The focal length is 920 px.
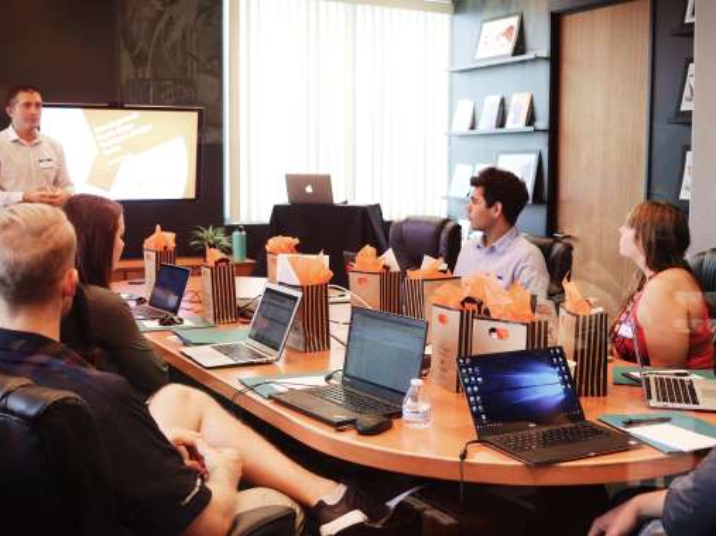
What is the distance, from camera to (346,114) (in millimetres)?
7639

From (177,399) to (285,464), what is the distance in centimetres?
42

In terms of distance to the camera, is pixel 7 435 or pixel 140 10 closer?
pixel 7 435

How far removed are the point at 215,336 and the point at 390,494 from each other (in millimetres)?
1186

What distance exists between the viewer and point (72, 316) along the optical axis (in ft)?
8.77

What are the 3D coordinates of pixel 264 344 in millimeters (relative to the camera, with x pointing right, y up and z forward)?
(-311, -257, 3087)

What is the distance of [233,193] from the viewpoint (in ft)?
23.6

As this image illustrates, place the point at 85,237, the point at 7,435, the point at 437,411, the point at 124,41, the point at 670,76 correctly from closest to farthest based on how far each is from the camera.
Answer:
the point at 7,435 → the point at 437,411 → the point at 85,237 → the point at 670,76 → the point at 124,41

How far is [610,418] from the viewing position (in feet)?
7.39

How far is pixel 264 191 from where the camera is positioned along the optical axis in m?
7.32

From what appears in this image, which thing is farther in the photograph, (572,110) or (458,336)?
(572,110)

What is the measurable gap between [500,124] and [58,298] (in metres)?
5.71

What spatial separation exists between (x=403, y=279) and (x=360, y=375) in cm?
98

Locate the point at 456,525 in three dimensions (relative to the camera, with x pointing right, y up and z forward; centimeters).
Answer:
(27, -70, 250)

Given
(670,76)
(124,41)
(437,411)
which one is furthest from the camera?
(124,41)

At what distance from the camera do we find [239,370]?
2.87 metres

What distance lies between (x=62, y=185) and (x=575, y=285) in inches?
169

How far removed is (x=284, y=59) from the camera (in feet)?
23.9

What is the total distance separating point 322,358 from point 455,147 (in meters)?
5.11

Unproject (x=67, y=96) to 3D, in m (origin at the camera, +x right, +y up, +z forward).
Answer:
(-2.03, 1.20, 6.48)

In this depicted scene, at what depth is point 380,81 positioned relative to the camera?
772 cm

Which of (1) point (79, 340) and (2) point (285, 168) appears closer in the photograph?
(1) point (79, 340)

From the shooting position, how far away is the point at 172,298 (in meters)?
3.85
